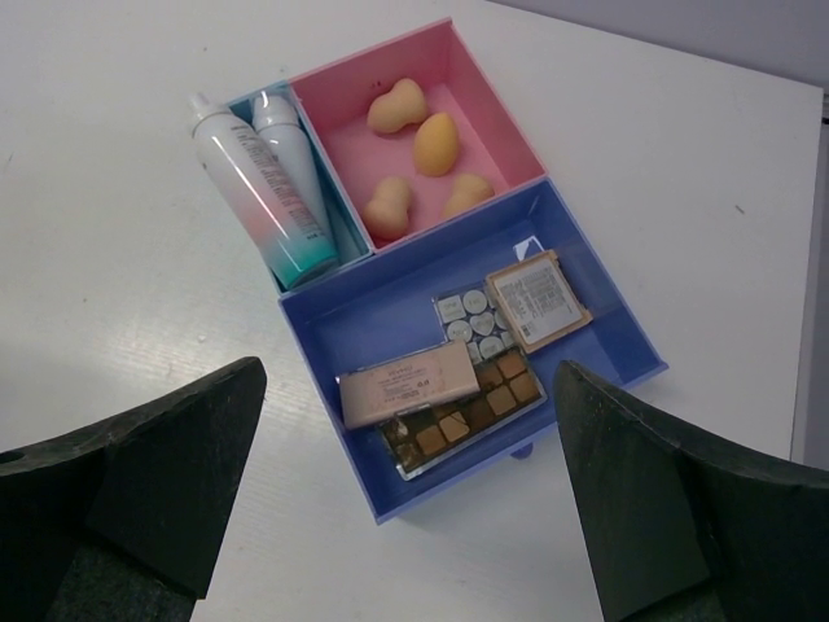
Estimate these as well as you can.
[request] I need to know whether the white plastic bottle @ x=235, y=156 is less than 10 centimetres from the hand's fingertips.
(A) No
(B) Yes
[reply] (A)
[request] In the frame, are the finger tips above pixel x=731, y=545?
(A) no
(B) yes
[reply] (B)
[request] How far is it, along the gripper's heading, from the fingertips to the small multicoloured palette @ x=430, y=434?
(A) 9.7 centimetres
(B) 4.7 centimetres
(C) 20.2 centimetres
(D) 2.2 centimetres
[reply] (A)
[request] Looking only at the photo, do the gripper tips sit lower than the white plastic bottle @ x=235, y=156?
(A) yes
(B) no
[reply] (A)
